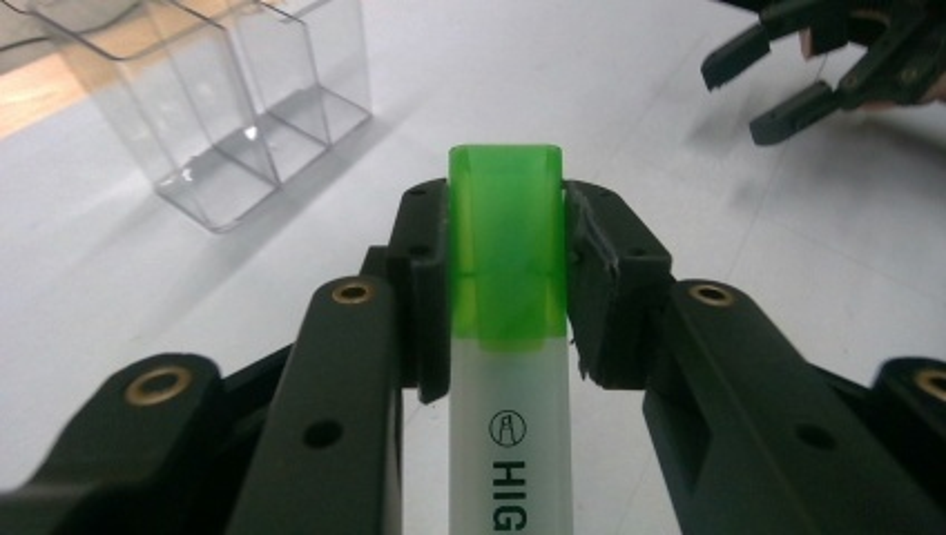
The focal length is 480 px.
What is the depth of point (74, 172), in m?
0.275
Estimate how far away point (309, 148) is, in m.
0.279
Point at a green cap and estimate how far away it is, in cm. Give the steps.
Location: (507, 208)
Endpoints: (505, 145), (509, 350)
Span in the image = √((509 − 505)² + (350 − 145)²) = 205 px
Actual span ≈ 4.3 cm
Distance = focal length × actual span / span in the image = 480 × 4.3 / 205 = 10.1 cm
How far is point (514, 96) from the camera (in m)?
0.338
